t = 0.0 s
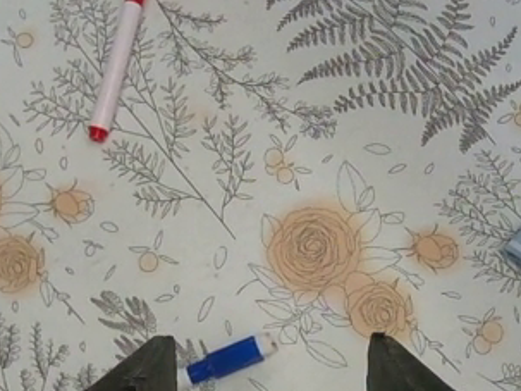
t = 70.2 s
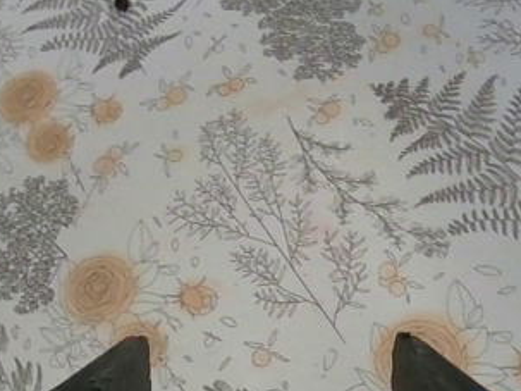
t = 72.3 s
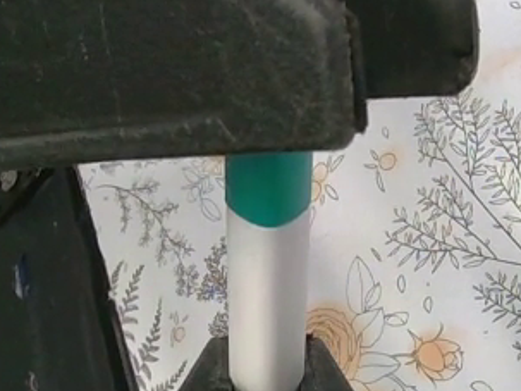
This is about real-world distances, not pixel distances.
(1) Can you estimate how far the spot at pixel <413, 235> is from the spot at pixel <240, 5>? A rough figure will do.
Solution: 22 cm.
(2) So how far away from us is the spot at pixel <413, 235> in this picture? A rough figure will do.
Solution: 28 cm.
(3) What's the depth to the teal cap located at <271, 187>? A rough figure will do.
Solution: 9 cm.
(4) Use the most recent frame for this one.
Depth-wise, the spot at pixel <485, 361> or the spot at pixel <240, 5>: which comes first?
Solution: The spot at pixel <240, 5>.
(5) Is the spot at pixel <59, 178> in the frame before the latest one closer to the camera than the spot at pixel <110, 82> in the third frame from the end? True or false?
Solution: False.
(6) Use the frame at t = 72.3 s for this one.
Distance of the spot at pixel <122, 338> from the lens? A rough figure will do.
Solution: 38 cm.
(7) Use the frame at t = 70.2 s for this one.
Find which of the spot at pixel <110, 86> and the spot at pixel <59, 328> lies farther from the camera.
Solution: The spot at pixel <110, 86>.
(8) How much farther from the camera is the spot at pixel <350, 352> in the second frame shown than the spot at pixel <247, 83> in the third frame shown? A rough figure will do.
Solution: 25 cm.
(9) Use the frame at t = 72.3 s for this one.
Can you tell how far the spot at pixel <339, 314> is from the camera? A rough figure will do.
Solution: 29 cm.
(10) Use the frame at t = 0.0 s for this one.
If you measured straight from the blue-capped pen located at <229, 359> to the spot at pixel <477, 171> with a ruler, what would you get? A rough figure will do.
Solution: 15 cm.
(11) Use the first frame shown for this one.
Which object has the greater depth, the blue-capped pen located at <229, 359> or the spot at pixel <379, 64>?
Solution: The spot at pixel <379, 64>.
